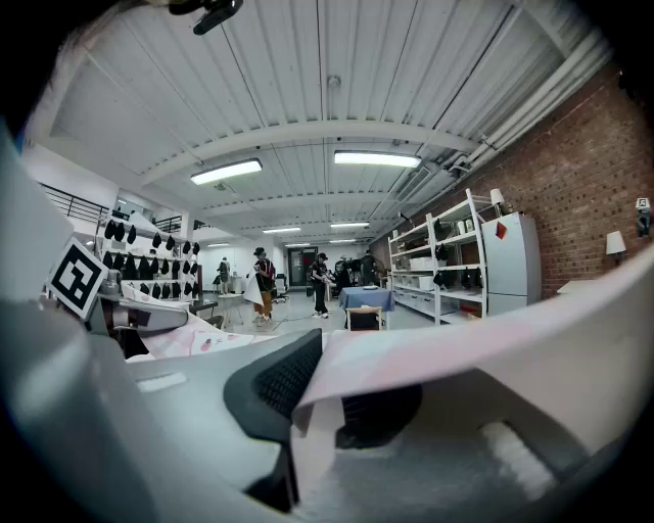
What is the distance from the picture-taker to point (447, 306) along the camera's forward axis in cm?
236.6

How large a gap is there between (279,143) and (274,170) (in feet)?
2.105

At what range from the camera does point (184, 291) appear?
235.4 cm

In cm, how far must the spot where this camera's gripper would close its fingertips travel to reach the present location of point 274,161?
276.2

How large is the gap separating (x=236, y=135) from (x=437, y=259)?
11.486 feet

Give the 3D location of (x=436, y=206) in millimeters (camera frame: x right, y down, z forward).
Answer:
(2402, -1068, 2894)

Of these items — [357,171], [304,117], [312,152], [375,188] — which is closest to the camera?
[304,117]

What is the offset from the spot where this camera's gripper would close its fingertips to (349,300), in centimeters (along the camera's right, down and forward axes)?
(29.5, 52.3, 179.5)

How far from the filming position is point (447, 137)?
152.1cm

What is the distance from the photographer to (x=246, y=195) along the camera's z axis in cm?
316.0

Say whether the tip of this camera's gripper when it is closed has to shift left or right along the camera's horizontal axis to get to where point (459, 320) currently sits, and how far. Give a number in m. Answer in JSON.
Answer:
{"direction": "right", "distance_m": 2.062}

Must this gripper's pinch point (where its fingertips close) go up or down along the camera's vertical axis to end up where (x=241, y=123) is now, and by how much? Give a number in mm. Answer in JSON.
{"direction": "up", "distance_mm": 1656}

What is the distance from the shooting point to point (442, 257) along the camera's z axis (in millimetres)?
2173

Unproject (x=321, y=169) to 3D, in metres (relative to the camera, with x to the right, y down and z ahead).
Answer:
(-0.104, -1.529, 2.521)

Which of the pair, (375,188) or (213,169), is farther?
(375,188)

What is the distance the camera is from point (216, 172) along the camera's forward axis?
5.678 ft

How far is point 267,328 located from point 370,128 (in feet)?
12.142

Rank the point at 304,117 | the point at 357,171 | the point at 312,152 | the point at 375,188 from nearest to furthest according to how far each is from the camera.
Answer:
the point at 304,117, the point at 312,152, the point at 357,171, the point at 375,188

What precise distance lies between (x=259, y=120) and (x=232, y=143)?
453 millimetres

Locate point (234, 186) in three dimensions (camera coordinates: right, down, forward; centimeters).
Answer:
(-189.3, -141.2, 272.7)

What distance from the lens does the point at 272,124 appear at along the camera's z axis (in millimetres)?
1487

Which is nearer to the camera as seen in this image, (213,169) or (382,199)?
(213,169)

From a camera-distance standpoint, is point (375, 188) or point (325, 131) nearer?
point (325, 131)

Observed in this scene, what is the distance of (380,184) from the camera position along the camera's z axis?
308.7 cm

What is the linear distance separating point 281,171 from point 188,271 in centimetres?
270.9

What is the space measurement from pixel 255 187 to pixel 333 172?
1.626 m

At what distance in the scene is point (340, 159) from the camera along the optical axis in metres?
1.811
